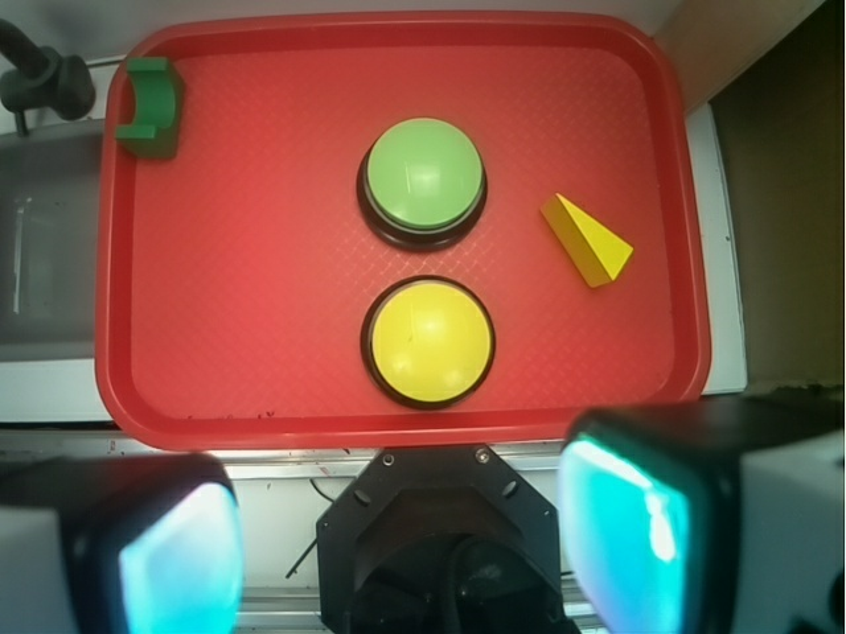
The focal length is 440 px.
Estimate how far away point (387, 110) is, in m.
0.323
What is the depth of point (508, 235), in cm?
31.7
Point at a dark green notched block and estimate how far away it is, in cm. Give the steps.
Pixel: (151, 107)
Opposite edges: (144, 158), (154, 56)
Size in the image = √((154 − 144)² + (158 − 56)²) = 102 px
True size ≈ 7.1 cm
Depth = focal length × true size ÷ size in the image = 440 × 7.1 ÷ 102 = 30.6 cm
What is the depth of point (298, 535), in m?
0.300
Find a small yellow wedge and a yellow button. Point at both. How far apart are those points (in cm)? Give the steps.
Small yellow wedge: at (586, 241), depth ≈ 28.8 cm
Yellow button: at (428, 340), depth ≈ 27.5 cm
Difference in the image plane ≈ 12.5 cm
Depth difference = 28.8 − 27.5 = 1.3 cm
Straight-line distance = √(difference in the image plane² + depth difference²) = √(12.5² + 1.3²) = 12.6 cm
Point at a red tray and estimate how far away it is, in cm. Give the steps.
Pixel: (238, 317)
Opposite edges: (99, 237), (697, 222)
Size in the image = √((697 − 99)² + (237 − 222)²) = 598 px
True size ≈ 42.9 cm
Depth = focal length × true size ÷ size in the image = 440 × 42.9 ÷ 598 = 31.6 cm
